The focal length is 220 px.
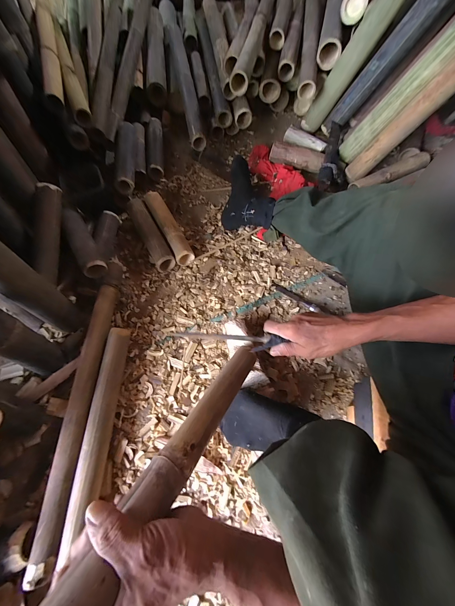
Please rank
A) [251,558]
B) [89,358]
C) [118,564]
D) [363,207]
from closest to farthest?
[118,564]
[251,558]
[363,207]
[89,358]

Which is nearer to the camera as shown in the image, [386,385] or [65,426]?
[386,385]

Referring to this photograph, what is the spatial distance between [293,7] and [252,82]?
0.372 meters

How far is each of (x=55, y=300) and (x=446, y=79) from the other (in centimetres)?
103.9

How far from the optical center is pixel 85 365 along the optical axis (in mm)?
510

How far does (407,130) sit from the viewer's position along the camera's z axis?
60.0 cm

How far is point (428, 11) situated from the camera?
0.550m

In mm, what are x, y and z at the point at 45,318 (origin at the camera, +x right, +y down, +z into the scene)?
(-433, 38, 531)

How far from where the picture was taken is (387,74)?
0.663 m

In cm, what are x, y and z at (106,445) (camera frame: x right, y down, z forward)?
(-25.8, 30.5, 47.8)

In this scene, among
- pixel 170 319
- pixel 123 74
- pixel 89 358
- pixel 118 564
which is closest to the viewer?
pixel 118 564

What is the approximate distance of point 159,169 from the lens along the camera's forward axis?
0.755 metres

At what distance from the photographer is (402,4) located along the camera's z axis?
55.9 cm

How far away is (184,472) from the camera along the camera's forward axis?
10.69 inches

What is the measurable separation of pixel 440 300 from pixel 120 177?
2.624 feet

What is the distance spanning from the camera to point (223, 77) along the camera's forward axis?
730 mm

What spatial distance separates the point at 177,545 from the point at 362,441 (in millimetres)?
194

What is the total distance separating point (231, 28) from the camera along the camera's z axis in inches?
36.99

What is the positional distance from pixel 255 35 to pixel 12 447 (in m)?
1.374

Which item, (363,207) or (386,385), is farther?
(363,207)

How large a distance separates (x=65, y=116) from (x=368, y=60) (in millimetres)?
880

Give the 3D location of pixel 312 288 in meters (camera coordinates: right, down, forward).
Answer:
(0.244, -0.041, 0.644)

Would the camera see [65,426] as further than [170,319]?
No
